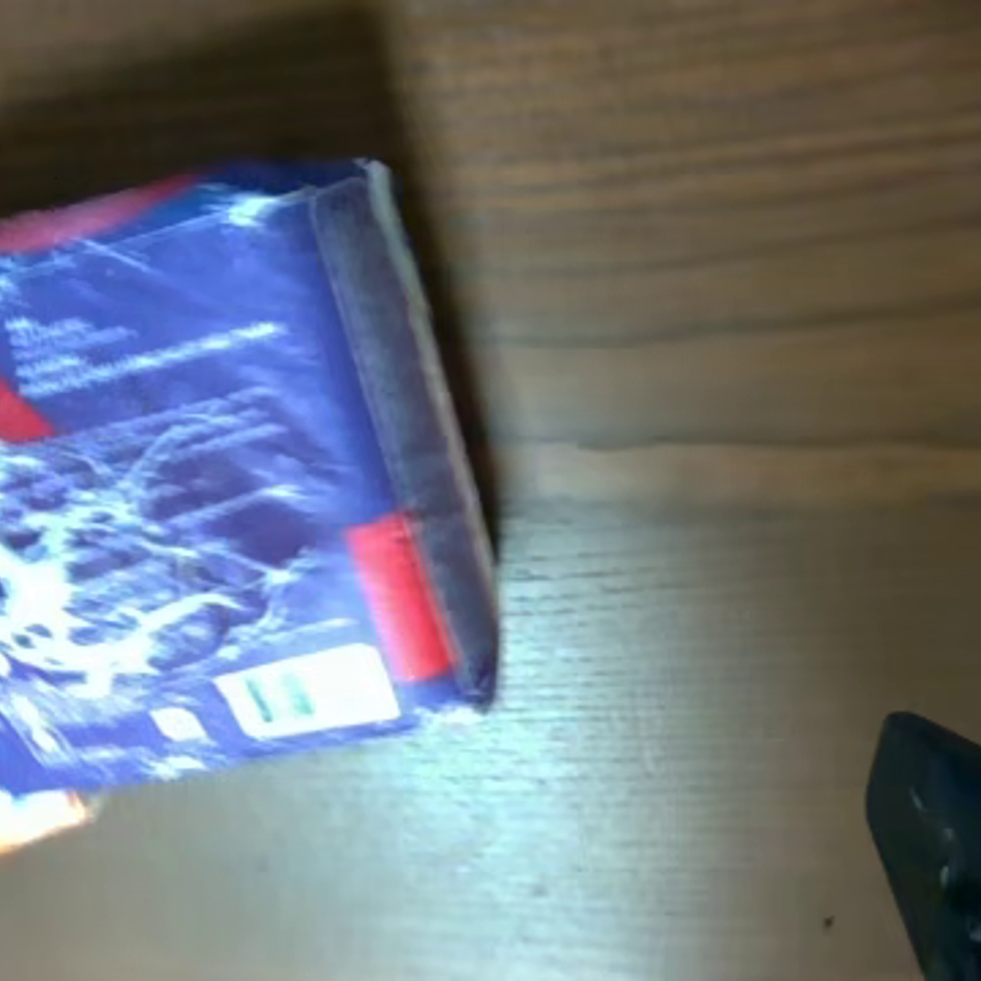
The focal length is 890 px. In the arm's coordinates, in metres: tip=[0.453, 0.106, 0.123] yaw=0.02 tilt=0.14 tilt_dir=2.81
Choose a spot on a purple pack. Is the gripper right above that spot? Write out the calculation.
Purple pack: pixel (110, 407)
Going straight down, the gripper lands at: (455, 492)
Gap right in the image ≈ -0.062 m
Gap up in the image ≈ 0.021 m
Image right, in the arm's axes = (cos(yaw), sin(yaw)) = (cos(0.02), sin(0.02)) = (1.000, 0.020)
Image up, in the arm's axes = (-sin(yaw), cos(yaw)) = (-0.020, 1.000)
Move = gap right × image right + gap up × image up = -0.062 × (1.000, 0.020) + 0.021 × (-0.020, 1.000) = (-0.062, 0.020) m
Goal = tip + move = (0.453, 0.106) + (-0.062, 0.020) = (0.391, 0.126) m
Length of the move = √((-0.062)² + 0.020²) = 0.065 m
Lined up (within 0.02 m)? 0.065 ≥ 0.02, so no
